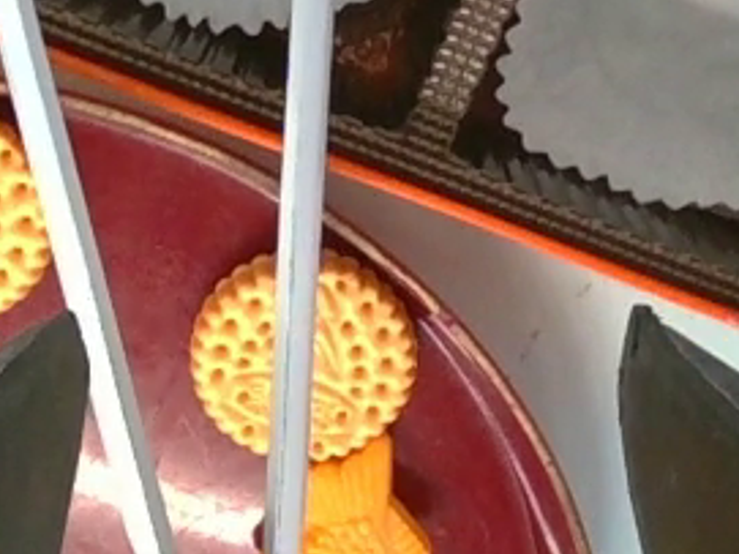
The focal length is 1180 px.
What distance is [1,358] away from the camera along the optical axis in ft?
0.409

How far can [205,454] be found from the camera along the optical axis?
270 mm

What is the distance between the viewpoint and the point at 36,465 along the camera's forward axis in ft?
0.415

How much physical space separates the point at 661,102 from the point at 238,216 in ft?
0.299

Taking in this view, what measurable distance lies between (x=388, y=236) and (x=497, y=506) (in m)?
0.070

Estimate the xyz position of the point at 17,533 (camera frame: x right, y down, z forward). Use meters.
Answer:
(-0.035, 0.026, 0.119)

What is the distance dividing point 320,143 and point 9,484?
83 millimetres

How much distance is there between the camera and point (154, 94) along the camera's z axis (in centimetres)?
18.8

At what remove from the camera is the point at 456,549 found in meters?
0.281

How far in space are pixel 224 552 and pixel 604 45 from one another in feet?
0.473

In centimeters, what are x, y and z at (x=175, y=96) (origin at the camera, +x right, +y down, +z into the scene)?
(-3.1, -2.9, 18.8)

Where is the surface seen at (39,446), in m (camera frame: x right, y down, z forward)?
(-0.036, 0.018, 0.128)

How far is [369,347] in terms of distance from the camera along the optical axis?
0.250 m

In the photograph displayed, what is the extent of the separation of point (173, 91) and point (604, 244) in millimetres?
78

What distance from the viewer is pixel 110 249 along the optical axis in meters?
0.251

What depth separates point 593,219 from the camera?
20.8 centimetres

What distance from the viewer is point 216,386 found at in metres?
0.254
